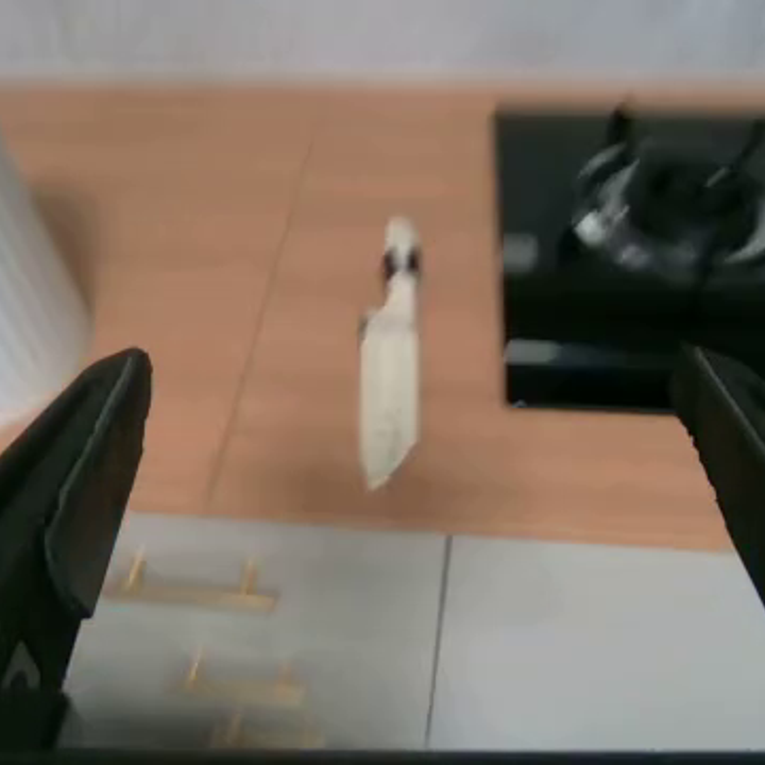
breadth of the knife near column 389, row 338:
4.1 cm
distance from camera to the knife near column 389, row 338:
50.5 cm
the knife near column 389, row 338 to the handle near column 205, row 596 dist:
21.6 cm
